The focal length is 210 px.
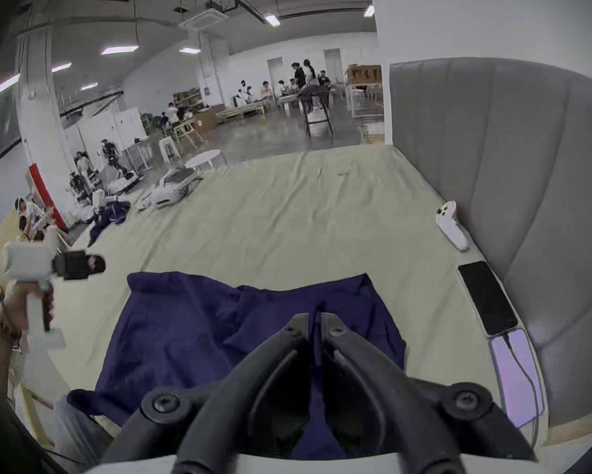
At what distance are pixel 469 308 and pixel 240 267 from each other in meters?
0.449

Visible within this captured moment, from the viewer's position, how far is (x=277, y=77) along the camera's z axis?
522.7cm

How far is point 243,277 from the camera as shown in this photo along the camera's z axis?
0.421m

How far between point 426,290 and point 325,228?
26.0 centimetres

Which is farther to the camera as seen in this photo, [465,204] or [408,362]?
[465,204]

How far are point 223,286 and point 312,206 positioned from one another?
12.29 inches

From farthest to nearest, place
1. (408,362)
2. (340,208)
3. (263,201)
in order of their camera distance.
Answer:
1. (263,201)
2. (340,208)
3. (408,362)

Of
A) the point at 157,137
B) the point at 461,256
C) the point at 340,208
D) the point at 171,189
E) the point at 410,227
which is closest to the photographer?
the point at 461,256

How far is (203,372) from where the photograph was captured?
27.1 cm

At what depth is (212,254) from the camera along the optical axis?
0.497 metres

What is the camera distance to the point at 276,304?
0.334 metres

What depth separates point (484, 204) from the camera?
285 mm

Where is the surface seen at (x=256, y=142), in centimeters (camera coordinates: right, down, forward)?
(-70.1, -161.7, 333.5)

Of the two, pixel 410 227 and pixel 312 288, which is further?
pixel 410 227

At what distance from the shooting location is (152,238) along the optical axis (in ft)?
2.027

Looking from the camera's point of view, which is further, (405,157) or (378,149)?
(378,149)

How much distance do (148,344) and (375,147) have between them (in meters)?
1.033

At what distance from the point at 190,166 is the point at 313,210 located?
1.211 m

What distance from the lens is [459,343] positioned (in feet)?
0.723

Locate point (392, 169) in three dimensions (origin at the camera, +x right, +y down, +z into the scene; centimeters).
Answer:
(33.2, -23.1, 64.3)

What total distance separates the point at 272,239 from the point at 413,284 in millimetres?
320

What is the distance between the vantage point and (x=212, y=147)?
383.2 centimetres

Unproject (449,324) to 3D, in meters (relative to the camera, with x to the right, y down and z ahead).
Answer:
(0.234, 0.141, 0.248)
